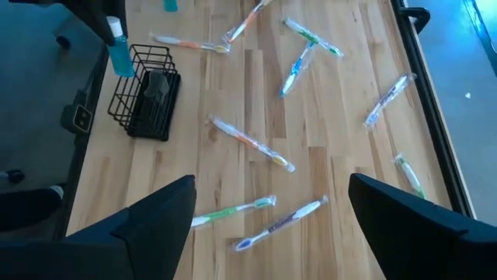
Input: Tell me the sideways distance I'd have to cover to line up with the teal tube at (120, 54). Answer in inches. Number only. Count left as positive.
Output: 8.4
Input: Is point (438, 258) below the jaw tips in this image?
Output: yes
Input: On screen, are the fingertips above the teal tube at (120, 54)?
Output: no
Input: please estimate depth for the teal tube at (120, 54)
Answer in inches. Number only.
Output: 15.0
